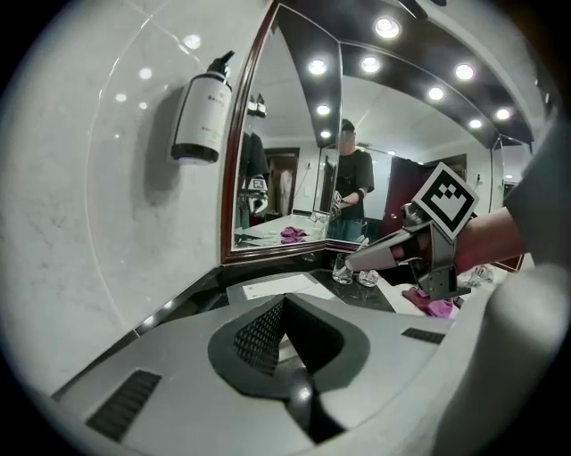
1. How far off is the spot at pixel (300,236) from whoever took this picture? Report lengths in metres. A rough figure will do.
0.45 meters
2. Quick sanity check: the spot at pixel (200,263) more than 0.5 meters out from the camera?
no
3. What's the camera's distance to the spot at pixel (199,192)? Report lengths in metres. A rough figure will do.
0.22 meters
